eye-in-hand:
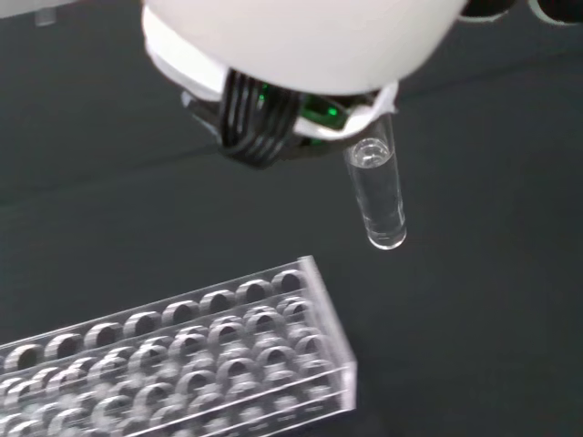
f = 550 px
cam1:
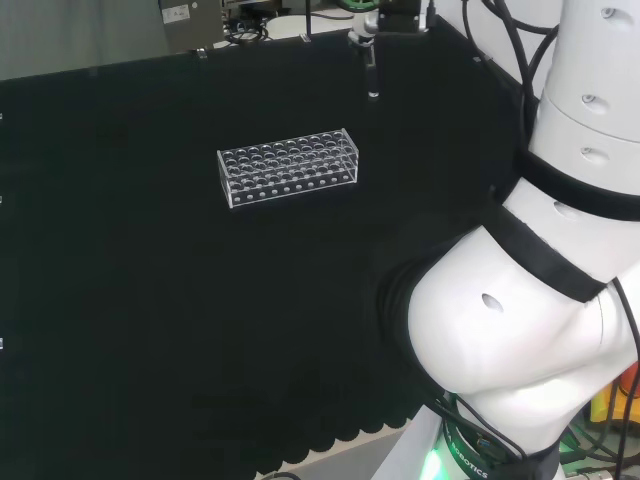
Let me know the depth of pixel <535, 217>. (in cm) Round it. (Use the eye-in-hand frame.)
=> 48 cm
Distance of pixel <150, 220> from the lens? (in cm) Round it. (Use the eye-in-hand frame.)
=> 49 cm
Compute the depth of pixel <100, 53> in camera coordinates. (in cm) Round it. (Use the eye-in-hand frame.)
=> 65 cm
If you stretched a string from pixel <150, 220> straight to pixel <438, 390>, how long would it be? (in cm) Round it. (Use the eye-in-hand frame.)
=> 27 cm
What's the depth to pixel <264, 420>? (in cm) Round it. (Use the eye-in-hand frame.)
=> 38 cm
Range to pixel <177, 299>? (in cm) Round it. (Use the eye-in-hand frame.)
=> 44 cm
